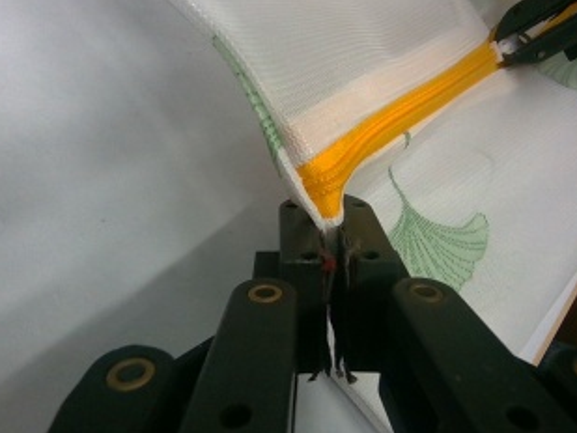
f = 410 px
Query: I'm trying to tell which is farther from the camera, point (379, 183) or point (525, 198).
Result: Point (525, 198)
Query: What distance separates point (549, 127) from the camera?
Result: 211 millimetres
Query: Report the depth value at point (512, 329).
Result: 166 millimetres
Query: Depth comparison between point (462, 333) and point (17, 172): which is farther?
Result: Point (17, 172)
